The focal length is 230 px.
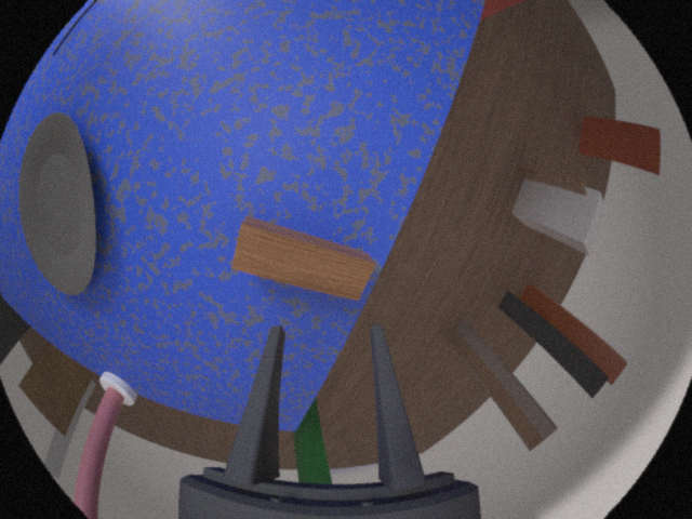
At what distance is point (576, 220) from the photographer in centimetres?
88.9

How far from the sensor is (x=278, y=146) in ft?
0.584

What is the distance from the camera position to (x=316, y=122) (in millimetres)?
176

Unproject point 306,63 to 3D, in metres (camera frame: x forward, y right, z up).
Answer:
(0.149, -0.036, 0.177)

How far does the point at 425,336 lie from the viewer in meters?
1.740

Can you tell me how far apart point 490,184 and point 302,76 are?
1579mm

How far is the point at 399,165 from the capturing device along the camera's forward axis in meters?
0.208

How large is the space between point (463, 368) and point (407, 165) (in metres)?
2.727

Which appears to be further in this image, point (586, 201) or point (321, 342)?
point (586, 201)

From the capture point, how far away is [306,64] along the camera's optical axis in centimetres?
14.9

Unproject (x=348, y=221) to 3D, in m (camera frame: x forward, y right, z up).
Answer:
(0.221, 0.003, 0.038)

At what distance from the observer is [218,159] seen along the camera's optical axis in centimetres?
16.9

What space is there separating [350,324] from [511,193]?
1.764 meters

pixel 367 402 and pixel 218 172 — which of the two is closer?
pixel 218 172

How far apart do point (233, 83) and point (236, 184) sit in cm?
9.7

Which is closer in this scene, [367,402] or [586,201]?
[586,201]

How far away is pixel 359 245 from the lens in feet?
0.770
